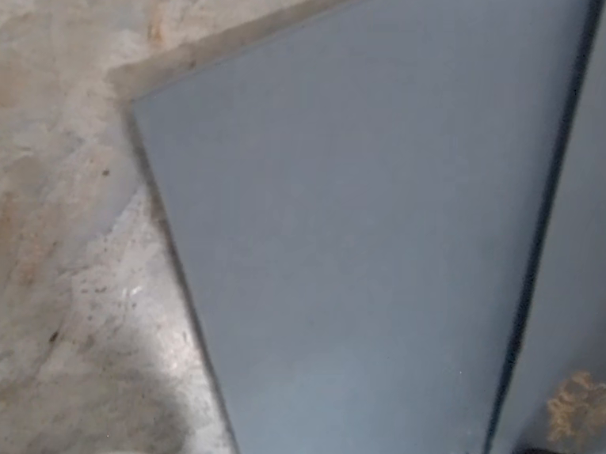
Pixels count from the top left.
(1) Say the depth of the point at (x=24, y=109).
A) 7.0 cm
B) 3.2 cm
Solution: A)
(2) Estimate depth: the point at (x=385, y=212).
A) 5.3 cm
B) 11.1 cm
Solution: B)
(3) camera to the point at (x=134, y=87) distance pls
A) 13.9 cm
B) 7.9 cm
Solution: B)
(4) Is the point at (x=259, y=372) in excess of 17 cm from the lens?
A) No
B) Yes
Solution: A)
